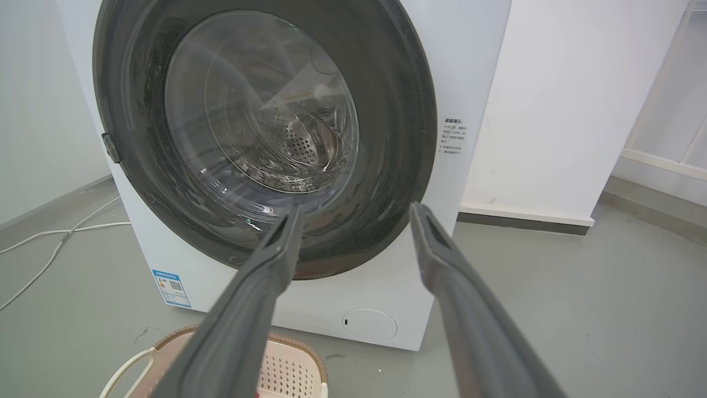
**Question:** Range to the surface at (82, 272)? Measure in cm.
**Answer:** I'd estimate 78.7 cm.

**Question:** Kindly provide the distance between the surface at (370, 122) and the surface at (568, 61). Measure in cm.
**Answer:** About 79.9 cm apart.

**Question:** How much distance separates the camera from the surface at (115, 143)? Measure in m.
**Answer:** 0.418 m or so.

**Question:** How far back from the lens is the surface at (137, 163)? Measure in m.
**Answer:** 0.431 m from the camera.

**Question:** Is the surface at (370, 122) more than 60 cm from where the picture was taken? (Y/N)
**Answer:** N

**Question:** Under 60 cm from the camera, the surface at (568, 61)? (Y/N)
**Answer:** N

